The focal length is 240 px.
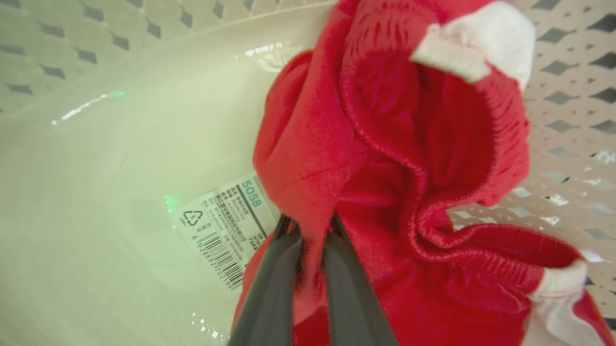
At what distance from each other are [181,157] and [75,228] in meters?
0.066

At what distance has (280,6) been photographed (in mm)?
116

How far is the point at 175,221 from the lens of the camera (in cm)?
14.0

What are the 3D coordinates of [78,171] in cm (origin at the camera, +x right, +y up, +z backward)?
(-11.5, 0.1, -11.6)

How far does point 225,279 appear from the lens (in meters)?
0.155

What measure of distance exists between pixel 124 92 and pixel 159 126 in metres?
0.021

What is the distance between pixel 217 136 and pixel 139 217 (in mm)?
64

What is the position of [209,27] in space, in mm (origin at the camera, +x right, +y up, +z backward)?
(-46, 67, -111)

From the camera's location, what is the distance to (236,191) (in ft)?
0.483

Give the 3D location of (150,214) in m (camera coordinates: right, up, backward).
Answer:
(-0.090, -0.024, -0.134)

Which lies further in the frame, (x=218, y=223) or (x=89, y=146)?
(x=218, y=223)

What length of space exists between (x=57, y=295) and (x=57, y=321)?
1.4 centimetres

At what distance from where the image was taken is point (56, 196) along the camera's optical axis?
113 millimetres

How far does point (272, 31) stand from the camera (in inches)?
5.00

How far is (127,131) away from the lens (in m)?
0.122

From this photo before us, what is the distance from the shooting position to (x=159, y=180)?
132 mm

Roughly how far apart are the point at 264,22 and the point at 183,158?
84 mm

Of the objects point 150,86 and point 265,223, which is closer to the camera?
point 150,86

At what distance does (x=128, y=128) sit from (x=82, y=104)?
0.021m

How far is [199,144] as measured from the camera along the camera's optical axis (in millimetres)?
135
